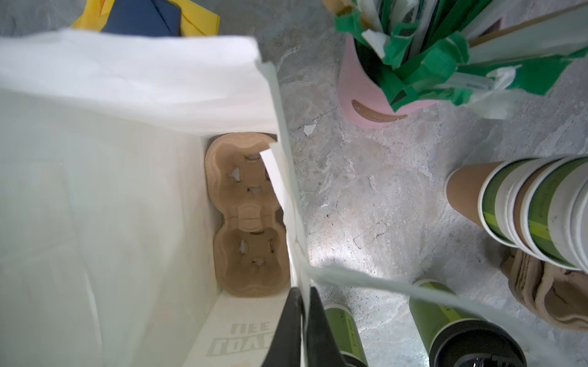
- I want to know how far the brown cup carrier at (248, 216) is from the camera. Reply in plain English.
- The camera is separated from the brown cup carrier at (248, 216) by 28.2 centimeters.
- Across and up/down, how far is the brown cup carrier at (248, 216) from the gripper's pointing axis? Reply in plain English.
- The sideways and vertical offset from the gripper's axis to the brown cup carrier at (248, 216) is 7.1 centimeters to the left and 8.0 centimeters down.
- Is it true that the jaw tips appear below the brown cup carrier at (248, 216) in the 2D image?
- Yes.
